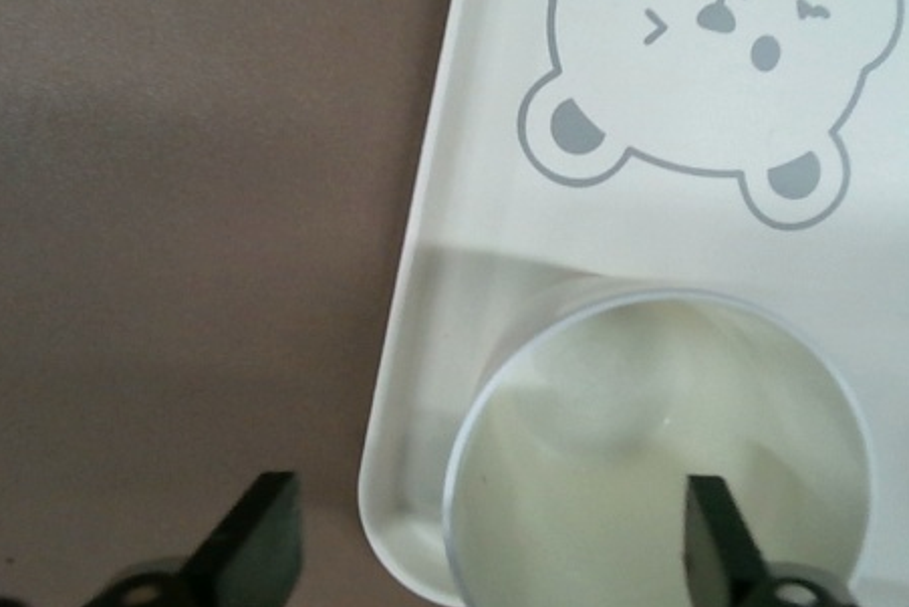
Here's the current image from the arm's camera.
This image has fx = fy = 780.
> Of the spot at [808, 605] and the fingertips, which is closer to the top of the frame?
The fingertips
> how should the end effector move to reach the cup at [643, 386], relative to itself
Right by 0.039 m, then up by 0.015 m, then forward by 0.053 m
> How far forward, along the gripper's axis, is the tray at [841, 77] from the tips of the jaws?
0.061 m
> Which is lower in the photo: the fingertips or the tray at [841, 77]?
The fingertips
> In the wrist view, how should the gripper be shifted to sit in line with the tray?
Right by 0.094 m, then up by 0.100 m
